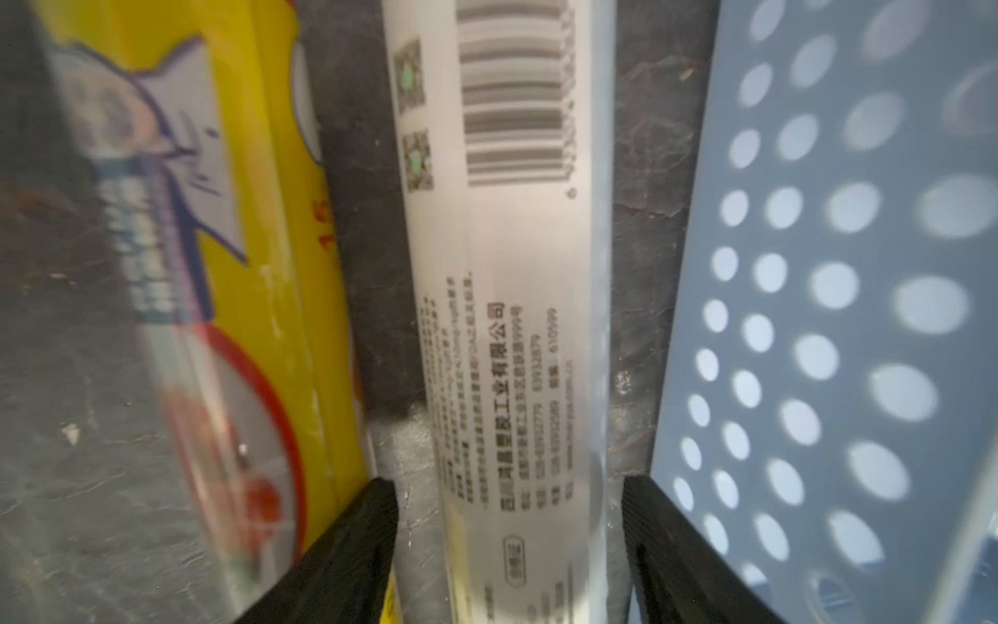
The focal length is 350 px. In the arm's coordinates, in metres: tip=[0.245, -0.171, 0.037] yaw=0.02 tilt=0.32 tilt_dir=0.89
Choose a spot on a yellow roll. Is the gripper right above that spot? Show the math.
Yellow roll: pixel (258, 217)
Going straight down, the gripper lands at: (502, 501)
Gap right in the picture: about -0.049 m
Gap up in the picture: about 0.071 m
Picture right, in the arm's axes = (cos(yaw), sin(yaw)) = (cos(0.02), sin(0.02)) = (1.000, 0.020)
Picture up, in the arm's axes = (-sin(yaw), cos(yaw)) = (-0.020, 1.000)
Move = gap right * picture right + gap up * picture up = -0.049 * (1.000, 0.020) + 0.071 * (-0.020, 1.000) = (-0.050, 0.070) m
Goal = tip + move = (0.245, -0.171) + (-0.050, 0.070) = (0.195, -0.101) m
Distance to move = sqrt((-0.050)^2 + 0.070^2) = 0.086 m
Lined up (within 0.02 m)? 0.086 >= 0.02, so no
